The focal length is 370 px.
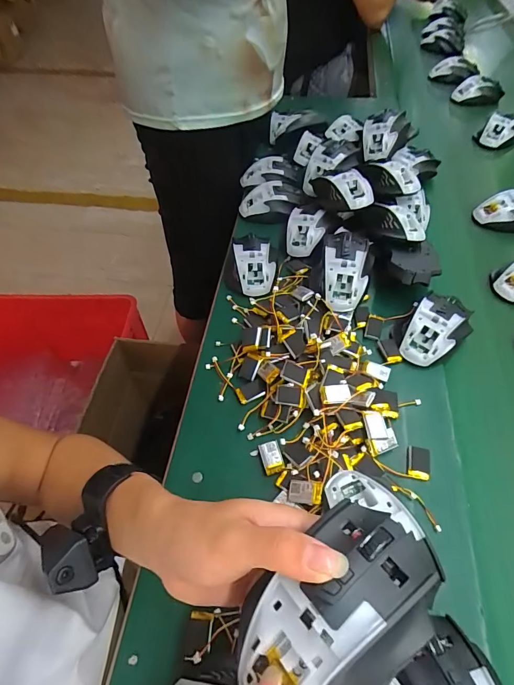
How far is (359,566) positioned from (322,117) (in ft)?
2.476

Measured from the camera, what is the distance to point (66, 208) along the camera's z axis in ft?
6.398

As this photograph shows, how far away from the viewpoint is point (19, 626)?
0.894ft

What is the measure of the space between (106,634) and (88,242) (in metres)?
1.740

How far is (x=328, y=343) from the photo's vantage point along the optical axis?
1.451 feet

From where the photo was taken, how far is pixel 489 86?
0.860 metres

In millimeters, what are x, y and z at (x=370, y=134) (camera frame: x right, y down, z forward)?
(197, -362, 644)

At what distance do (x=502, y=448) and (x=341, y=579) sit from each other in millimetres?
335

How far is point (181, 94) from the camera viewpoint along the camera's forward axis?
1.940 feet

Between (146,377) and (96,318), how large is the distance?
0.915ft

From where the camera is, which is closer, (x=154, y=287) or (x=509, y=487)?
(x=509, y=487)

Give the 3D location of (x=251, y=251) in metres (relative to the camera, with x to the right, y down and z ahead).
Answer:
(-0.008, -0.129, 0.525)

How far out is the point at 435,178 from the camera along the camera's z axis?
0.687 metres

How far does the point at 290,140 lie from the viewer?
73.2 cm

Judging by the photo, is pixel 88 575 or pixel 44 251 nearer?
pixel 88 575

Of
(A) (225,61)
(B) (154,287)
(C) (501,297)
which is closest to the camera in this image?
(C) (501,297)

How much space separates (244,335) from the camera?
466mm

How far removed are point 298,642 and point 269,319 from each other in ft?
1.181

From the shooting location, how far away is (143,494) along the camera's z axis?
262 mm

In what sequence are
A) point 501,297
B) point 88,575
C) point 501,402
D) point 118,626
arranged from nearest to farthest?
point 88,575 → point 118,626 → point 501,402 → point 501,297

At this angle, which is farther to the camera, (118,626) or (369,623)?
(118,626)

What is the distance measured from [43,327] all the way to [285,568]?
3.797ft

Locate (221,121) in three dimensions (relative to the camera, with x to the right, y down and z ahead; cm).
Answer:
(-5.9, -36.7, 61.4)
